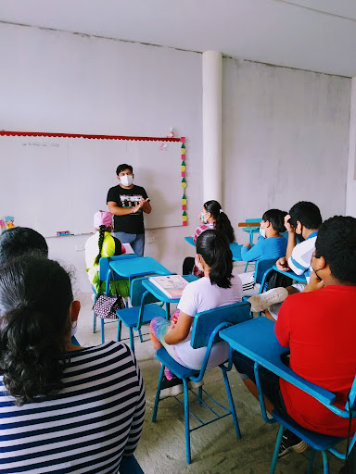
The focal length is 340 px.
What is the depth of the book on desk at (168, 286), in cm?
193.8
